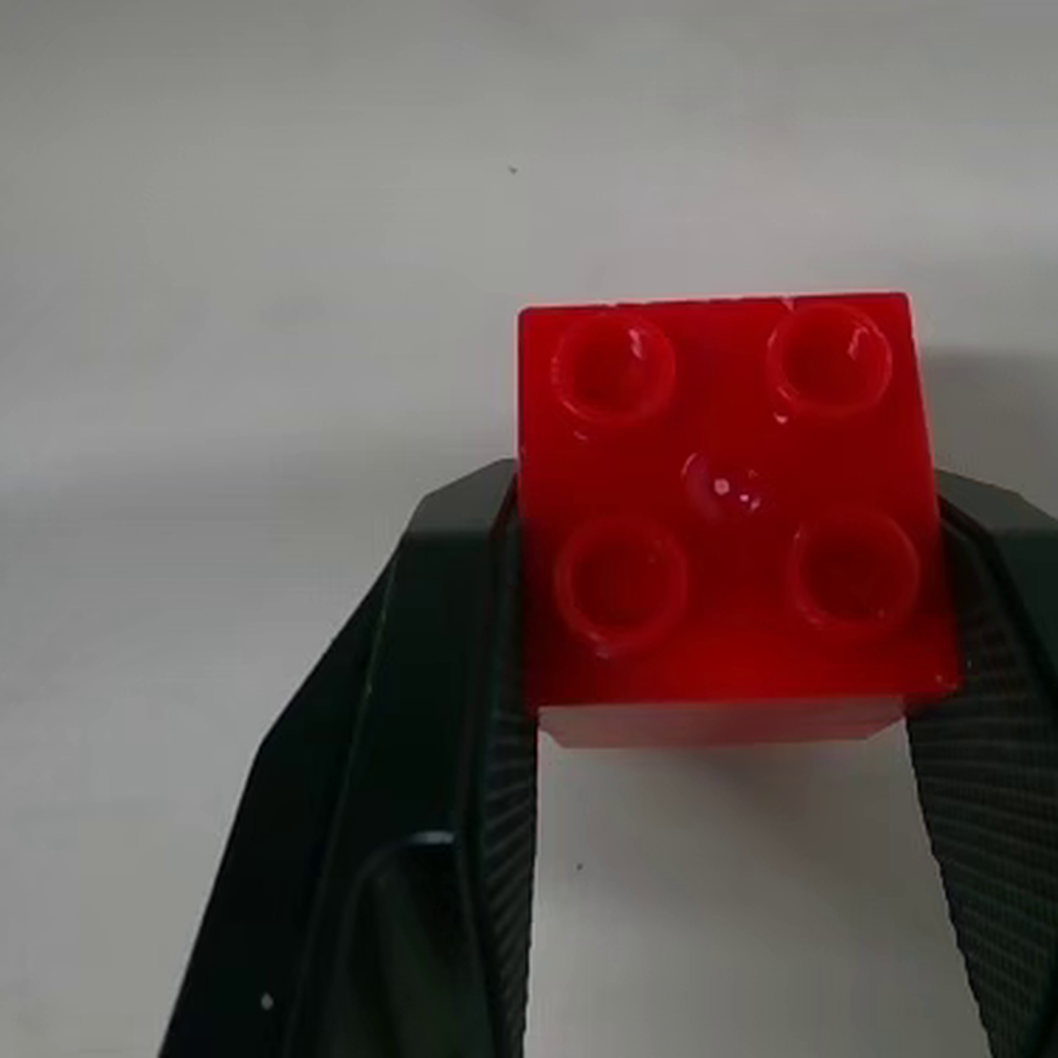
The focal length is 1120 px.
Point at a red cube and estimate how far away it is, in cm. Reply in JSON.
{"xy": [727, 493], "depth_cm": 8.0}
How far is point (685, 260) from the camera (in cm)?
12.0
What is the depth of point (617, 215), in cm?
12.2
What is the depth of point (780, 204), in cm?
12.1
